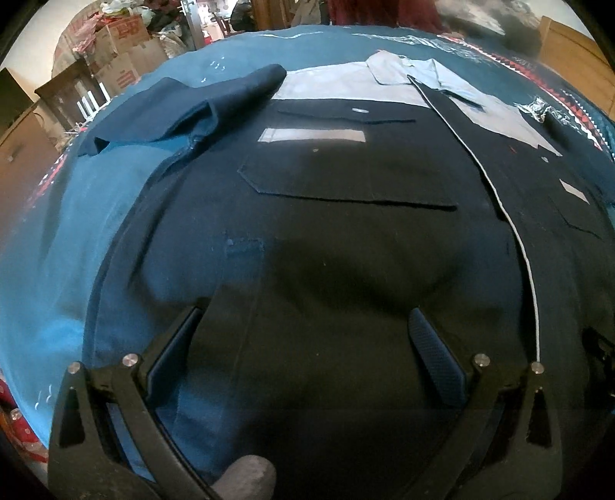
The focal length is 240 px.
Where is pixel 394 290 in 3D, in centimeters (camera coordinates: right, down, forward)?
(3.8, 1.8, 9.3)

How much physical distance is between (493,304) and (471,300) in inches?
0.55

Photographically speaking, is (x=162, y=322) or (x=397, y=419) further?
(x=162, y=322)

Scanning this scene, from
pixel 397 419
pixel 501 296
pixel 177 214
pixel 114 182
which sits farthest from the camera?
pixel 114 182

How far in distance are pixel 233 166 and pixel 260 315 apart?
9.3cm

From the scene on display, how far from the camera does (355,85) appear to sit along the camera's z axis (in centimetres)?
21.4

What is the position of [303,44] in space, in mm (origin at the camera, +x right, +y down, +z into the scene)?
(1, -442, 371)

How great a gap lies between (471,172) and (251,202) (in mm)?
148

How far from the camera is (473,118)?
0.633 ft

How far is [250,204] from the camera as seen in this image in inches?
4.62

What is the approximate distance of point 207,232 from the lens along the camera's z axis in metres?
0.110

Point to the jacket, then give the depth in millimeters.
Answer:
(346, 246), 101 millimeters

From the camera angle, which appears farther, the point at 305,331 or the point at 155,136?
the point at 155,136

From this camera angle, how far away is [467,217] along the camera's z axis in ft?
0.350

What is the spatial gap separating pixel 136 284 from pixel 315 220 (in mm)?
97

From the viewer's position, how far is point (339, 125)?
0.158m

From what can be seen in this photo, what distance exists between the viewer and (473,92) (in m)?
0.233

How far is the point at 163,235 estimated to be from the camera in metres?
0.112

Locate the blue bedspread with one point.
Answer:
(58, 239)
